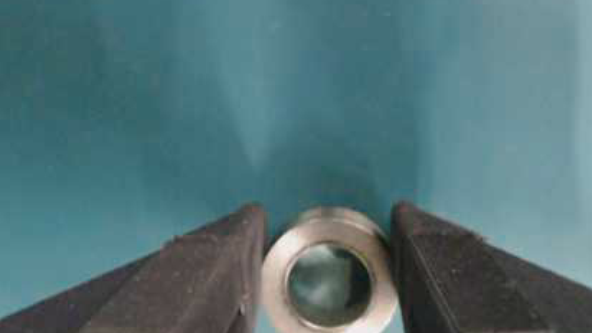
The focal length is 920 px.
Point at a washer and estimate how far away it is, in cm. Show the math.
Location: (327, 283)
Edge pixels: (262, 281), (392, 281)
Span in pixels = 392 - 262 = 130 px
Physical span ~ 2.2 cm
Depth = focal length * physical span / span in pixels = 920 * 2.2 / 130 = 15.6 cm
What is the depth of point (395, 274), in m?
0.159
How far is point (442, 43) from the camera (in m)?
0.157
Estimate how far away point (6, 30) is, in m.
0.158
